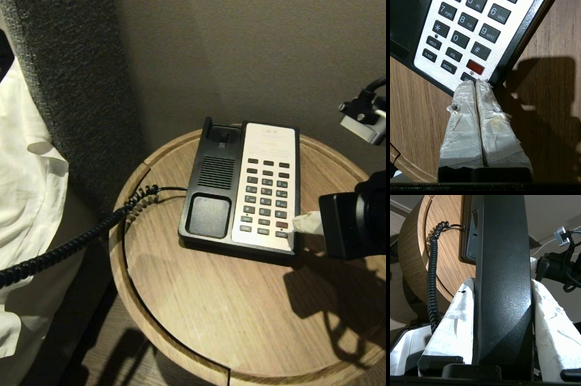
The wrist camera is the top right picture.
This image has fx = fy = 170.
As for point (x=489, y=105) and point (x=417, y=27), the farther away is point (x=417, y=27).
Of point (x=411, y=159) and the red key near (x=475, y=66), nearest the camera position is the red key near (x=475, y=66).
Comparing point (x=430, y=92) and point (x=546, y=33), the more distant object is point (x=430, y=92).
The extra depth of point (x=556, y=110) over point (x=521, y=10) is 4.9 centimetres.
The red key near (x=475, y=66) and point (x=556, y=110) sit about 8.7 centimetres from each other.
